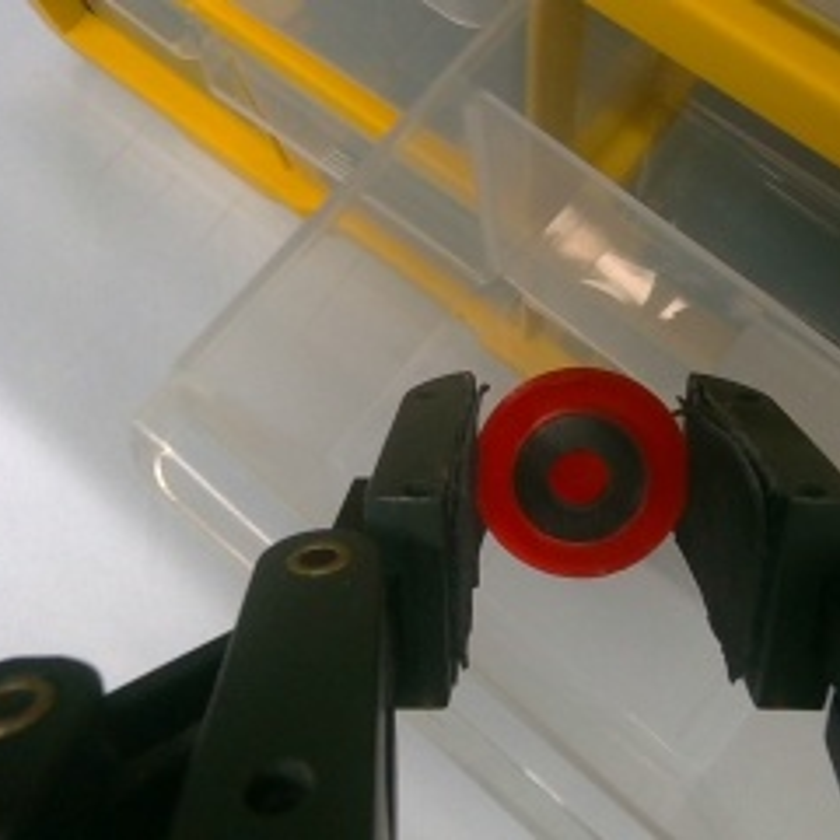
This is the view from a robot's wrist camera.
1. Teleop here, how wide is the little red disc at pixel (579, 435) so I can set the jaws?
2.4cm or so.
2. What distance separates the little red disc at pixel (579, 435) from the camera?
Approximately 8.9cm.
